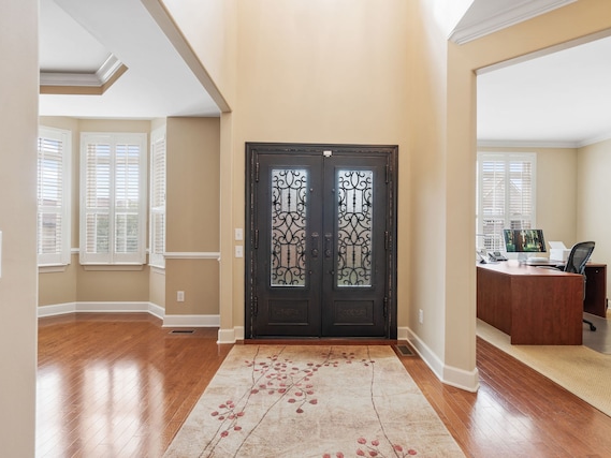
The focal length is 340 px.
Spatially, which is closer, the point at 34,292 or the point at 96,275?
the point at 34,292

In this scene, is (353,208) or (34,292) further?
(353,208)

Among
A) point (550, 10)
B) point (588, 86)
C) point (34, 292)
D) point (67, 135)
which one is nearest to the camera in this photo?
point (34, 292)

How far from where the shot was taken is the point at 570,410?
238 cm

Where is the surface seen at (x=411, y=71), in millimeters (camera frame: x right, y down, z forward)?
(1220, -1806, 3828)

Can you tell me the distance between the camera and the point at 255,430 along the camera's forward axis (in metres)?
2.19

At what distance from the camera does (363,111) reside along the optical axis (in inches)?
155

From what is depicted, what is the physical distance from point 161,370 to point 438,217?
287cm

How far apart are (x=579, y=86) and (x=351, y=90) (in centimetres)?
268

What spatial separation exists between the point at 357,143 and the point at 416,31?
1.35 meters

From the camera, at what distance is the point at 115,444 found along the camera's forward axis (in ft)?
6.93

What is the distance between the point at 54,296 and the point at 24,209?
5033mm

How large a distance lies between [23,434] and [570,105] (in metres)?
6.00

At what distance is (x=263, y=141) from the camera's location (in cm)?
392

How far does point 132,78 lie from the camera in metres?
3.32

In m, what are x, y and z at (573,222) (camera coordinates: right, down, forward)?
(5.05, -0.12, 6.16)

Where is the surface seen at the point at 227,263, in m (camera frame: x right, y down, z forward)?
(-0.87, 0.38, 3.84)

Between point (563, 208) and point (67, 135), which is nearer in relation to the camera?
point (67, 135)

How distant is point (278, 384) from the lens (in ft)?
9.20

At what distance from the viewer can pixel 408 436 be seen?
2.11m

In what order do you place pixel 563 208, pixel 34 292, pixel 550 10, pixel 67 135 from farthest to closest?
pixel 563 208 > pixel 67 135 > pixel 550 10 > pixel 34 292

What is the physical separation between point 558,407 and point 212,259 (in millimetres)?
3809

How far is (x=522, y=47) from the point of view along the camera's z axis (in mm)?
2462
